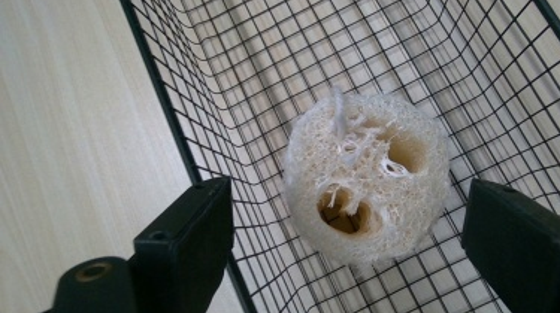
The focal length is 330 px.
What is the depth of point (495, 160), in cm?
18.5
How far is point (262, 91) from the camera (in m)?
0.21
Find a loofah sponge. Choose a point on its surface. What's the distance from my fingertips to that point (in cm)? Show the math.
Where the fingertips would meet: at (341, 196), depth ≈ 11.2 cm
Loofah sponge: at (366, 175), depth ≈ 11.5 cm
Ahead = object depth - fingertip depth = 11.5 - 11.2 = 0.3 cm
Right of the fingertips ≈ 0.9 cm
Down from the fingertips ≈ -0.7 cm
Total distance = √(ahead² + right² + down²) = √(0.3² + 0.9² + (-0.7)²) = 1.2 cm
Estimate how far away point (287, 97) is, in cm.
20.6
